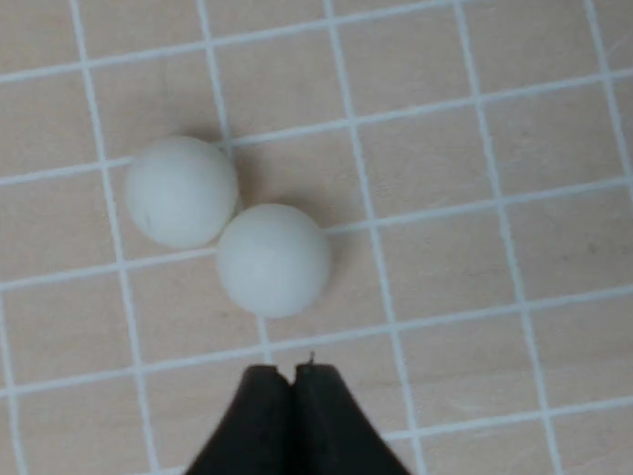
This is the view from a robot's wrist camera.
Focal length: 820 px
Point (x=381, y=23) has a depth from the camera of 30.9 centimeters.
The Euclidean distance from point (x=27, y=173) to point (x=465, y=154) measures 16.2 centimeters.
The z-distance from the camera to point (x=61, y=244) is 30.3 centimeters.
The distance from the camera to point (x=152, y=448) comes out to 29.9 centimeters.
